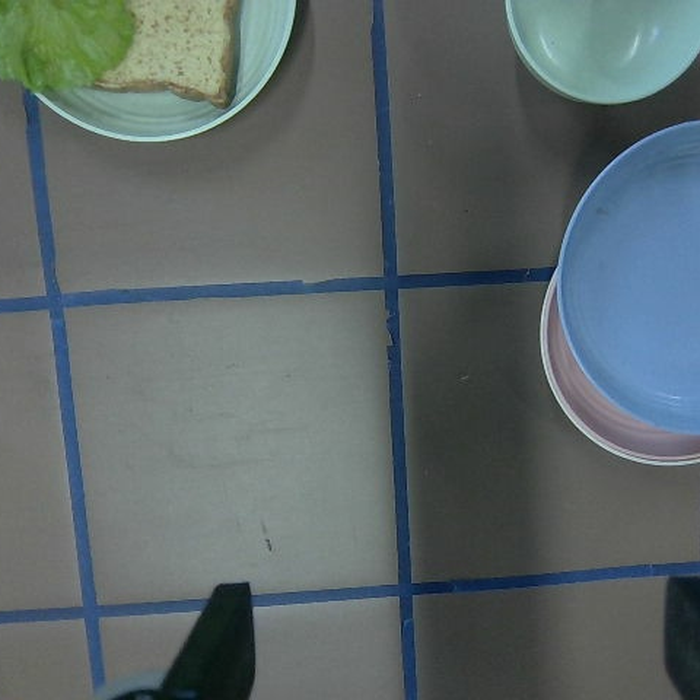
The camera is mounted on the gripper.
Distance from the end of the fingers to the cream-white plate at (117, 115), please.

0.430 m.

Where is the pink plate at (629, 438) left-right relative to the gripper fingers, and how far?

Right by 0.155 m.

How much further along its pointing direction must the tool tip go to reach the level of the pink plate at (629, 438)?

0.345 m.

